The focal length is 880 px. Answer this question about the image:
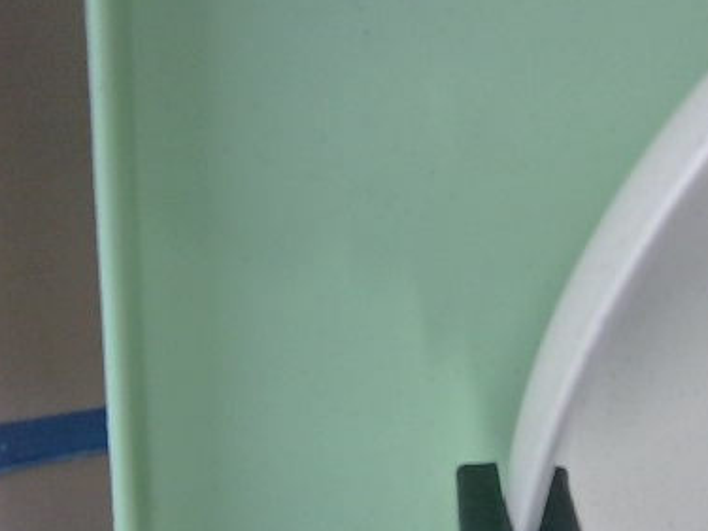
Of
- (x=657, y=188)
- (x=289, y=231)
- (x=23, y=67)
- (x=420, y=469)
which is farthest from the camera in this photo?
(x=420, y=469)

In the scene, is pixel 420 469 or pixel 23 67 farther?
pixel 420 469

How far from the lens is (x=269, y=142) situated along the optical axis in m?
0.166

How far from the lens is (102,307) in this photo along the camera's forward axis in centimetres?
16.2

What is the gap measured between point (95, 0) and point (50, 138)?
24 millimetres

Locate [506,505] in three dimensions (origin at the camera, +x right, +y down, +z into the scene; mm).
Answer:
(24, 38, 137)

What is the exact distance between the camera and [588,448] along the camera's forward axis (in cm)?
16.3

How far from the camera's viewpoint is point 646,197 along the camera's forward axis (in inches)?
5.06

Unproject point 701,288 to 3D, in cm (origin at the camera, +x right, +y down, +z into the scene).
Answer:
(6.4, 0.4, 15.8)

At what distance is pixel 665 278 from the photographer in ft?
0.505

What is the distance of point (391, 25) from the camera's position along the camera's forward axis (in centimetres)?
16.8

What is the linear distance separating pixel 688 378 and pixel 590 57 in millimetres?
68

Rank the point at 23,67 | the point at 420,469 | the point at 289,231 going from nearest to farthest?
1. the point at 23,67
2. the point at 289,231
3. the point at 420,469

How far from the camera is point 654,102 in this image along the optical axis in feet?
0.610

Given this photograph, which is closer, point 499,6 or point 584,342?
point 584,342

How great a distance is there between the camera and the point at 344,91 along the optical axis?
169mm

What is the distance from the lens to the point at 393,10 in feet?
0.550

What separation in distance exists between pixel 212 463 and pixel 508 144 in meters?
0.087

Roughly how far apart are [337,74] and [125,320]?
0.194 feet

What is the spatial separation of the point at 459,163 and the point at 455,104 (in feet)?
0.040

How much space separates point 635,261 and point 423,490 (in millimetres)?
86

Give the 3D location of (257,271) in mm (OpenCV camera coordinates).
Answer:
(-18, 1, 170)

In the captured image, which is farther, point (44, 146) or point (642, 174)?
point (44, 146)
